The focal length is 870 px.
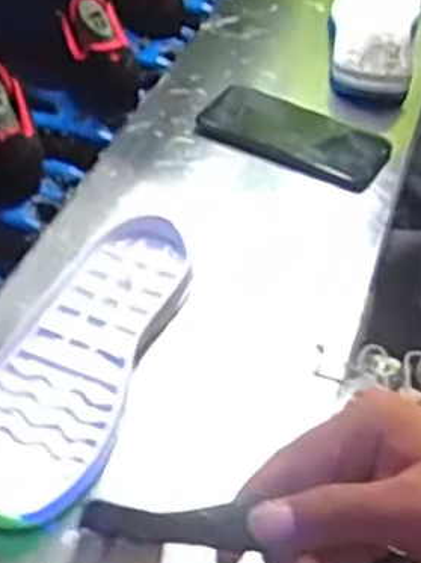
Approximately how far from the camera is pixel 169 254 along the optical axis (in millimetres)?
622

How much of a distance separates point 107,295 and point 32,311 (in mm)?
50

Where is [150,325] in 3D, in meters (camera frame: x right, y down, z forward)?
(-0.039, 0.028, 0.571)

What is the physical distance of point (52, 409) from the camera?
52.9cm

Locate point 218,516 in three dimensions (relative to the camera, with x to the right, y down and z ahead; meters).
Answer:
(0.003, 0.089, 0.340)

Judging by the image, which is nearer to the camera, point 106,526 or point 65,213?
point 106,526

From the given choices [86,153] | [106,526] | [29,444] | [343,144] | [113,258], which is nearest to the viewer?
[106,526]

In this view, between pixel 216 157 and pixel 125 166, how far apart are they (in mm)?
78

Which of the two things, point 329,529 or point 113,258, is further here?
point 113,258

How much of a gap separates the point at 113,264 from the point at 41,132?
25.7 centimetres

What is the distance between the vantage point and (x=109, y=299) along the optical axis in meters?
0.587

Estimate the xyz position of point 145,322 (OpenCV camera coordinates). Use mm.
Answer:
(-42, 26, 571)

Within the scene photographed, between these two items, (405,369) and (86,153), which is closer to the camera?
(405,369)

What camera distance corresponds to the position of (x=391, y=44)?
0.811 meters

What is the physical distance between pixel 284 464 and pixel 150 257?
28.3 centimetres

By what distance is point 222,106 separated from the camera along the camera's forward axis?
0.758m

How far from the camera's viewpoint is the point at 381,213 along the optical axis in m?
0.673

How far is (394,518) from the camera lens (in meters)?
0.326

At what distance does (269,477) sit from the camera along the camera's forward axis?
1.182 feet

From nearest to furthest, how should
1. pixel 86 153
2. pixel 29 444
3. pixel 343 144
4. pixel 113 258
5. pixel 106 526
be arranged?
pixel 106 526 < pixel 29 444 < pixel 113 258 < pixel 343 144 < pixel 86 153

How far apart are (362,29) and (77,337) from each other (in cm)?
48.1

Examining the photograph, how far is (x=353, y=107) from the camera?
78.3 centimetres

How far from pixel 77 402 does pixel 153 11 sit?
566mm
